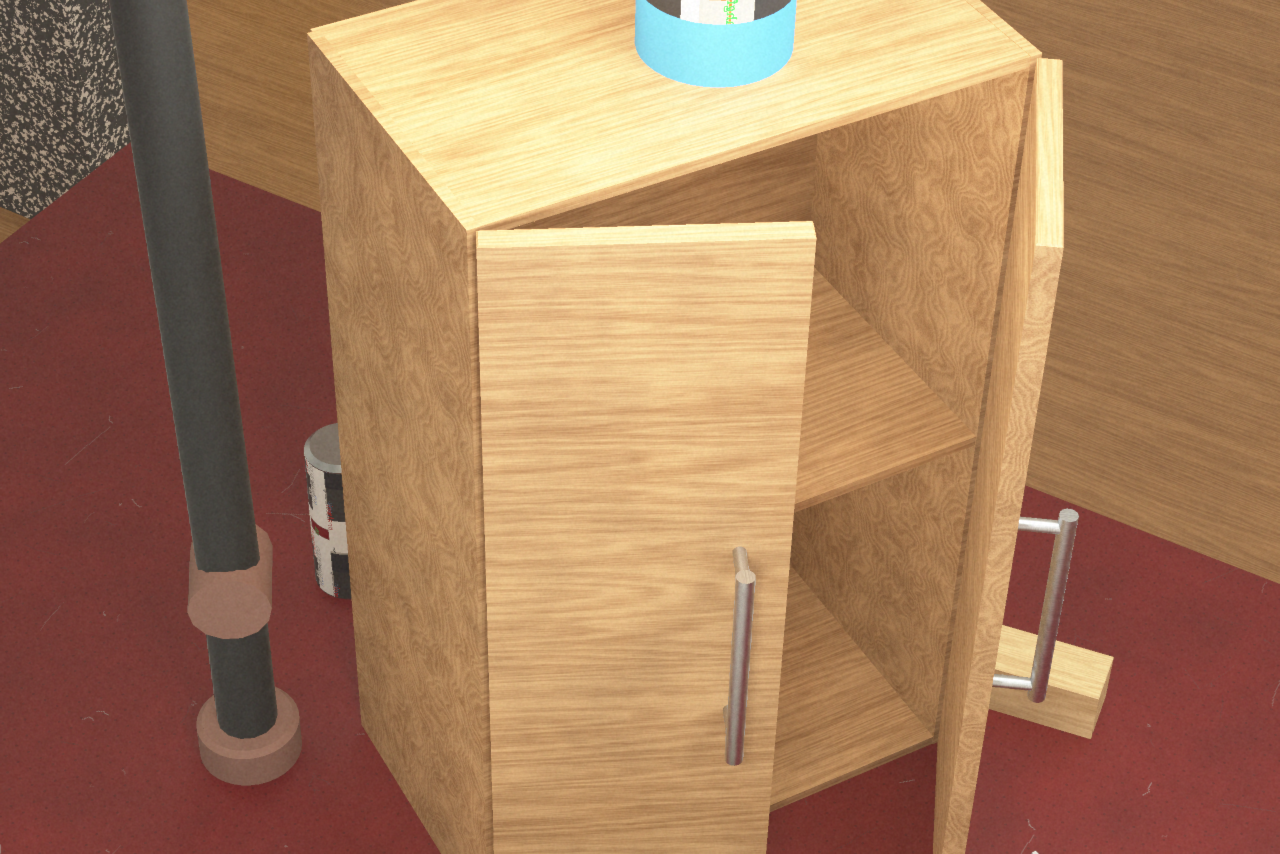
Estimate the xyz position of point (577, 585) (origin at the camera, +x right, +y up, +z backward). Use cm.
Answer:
(-3.5, -8.9, -143.6)

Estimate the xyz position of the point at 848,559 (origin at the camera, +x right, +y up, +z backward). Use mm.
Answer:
(148, -94, -1816)

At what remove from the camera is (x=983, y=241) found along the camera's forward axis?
151.6 cm

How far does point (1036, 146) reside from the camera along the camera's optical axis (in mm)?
1347

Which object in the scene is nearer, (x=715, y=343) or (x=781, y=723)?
(x=715, y=343)

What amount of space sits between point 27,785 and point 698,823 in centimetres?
48.2

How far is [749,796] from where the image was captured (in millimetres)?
1569

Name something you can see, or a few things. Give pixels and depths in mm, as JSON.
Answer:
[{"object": "block", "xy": [1066, 687], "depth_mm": 1773}]

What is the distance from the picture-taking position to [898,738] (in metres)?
1.78

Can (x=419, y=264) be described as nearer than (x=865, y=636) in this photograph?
Yes

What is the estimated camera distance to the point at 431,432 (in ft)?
4.71

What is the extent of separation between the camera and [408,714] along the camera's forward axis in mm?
1670

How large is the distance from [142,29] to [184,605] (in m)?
0.62

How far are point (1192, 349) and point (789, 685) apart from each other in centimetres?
170.2

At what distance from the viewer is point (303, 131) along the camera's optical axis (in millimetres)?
3706

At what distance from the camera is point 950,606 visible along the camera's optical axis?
1699 mm

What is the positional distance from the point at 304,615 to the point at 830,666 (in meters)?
0.39

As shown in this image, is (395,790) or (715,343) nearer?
(715,343)
